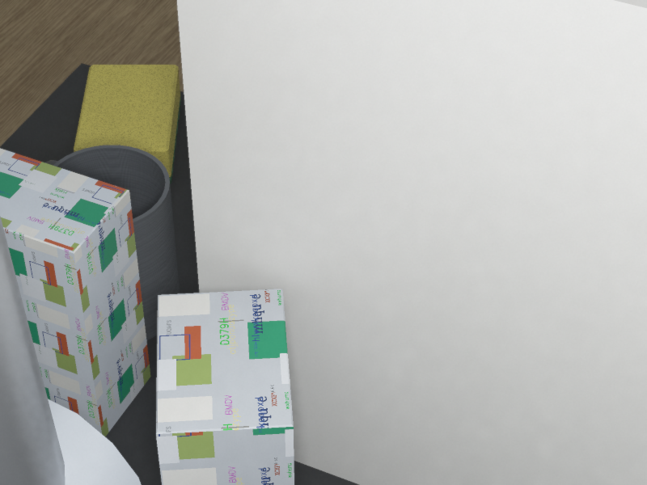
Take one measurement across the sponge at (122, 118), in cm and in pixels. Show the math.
Actual size ≈ 7.6 cm
Edges: (80, 113), (177, 125)
Size in pixels = sqrt((177 - 80)^2 + (125 - 113)^2) = 98 px
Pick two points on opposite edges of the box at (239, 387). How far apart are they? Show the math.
Actual size ≈ 7.0 cm
Edges: (157, 389), (289, 386)
Size in pixels = sqrt((289 - 157)^2 + (389 - 386)^2) = 132 px
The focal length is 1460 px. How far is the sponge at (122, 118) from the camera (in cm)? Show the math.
Depth = focal length * actual size / size in pixels = 1460 * 7.6 / 98 = 113.2 cm
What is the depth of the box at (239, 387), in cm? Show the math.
Depth = focal length * actual size / size in pixels = 1460 * 7.0 / 132 = 77.4 cm
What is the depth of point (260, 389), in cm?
77.2
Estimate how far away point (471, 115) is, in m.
0.694
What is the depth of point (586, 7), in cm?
63.0
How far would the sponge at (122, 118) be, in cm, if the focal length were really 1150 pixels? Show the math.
Depth = focal length * actual size / size in pixels = 1150 * 7.6 / 98 = 89.2 cm
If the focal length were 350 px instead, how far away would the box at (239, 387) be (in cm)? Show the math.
Depth = focal length * actual size / size in pixels = 350 * 7.0 / 132 = 18.6 cm
